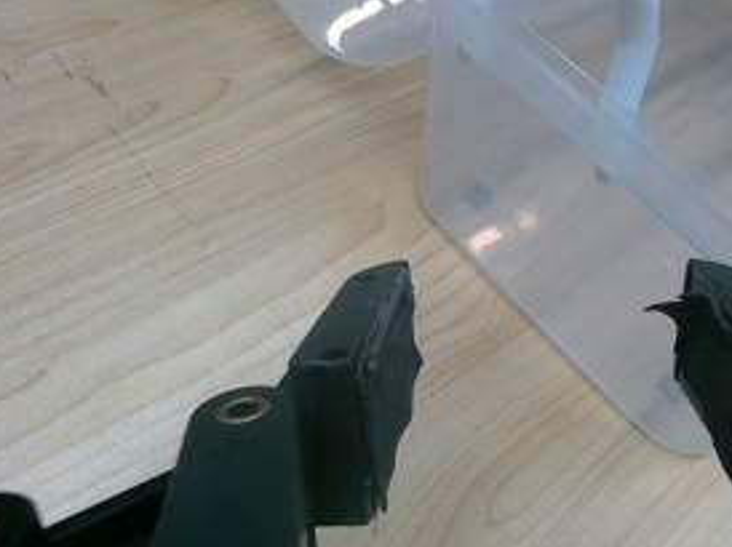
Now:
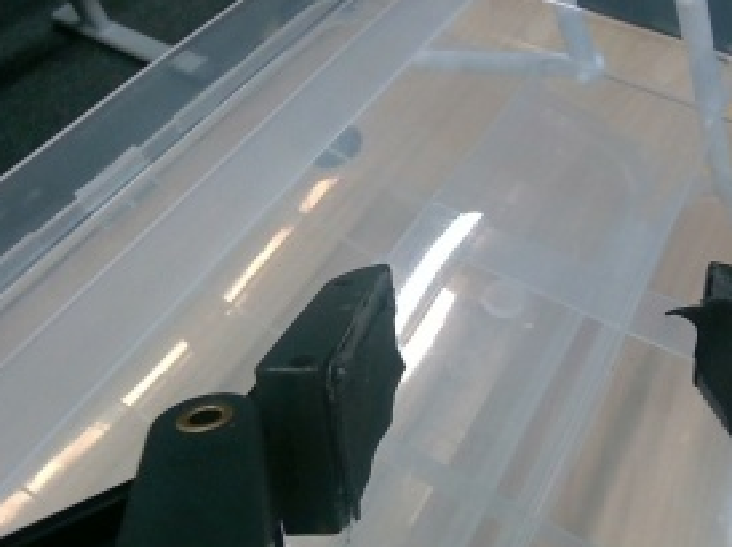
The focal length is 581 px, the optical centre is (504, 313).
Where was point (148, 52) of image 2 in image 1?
out of view
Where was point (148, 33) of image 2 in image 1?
out of view
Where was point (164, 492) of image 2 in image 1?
on the gripper
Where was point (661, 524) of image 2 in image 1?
[704, 126]
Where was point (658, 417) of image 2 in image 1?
[725, 75]
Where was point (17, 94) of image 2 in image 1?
out of view
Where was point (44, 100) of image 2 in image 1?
out of view
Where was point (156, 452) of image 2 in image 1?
on the gripper
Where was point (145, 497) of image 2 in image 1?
on the gripper
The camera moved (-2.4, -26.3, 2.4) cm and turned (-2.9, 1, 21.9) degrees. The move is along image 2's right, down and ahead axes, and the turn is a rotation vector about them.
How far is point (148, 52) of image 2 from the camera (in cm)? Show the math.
In image 1: out of view, so can't triangulate
Depth ~ 140.6 cm
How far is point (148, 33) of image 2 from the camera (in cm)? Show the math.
In image 1: out of view, so can't triangulate
Depth ~ 148.8 cm
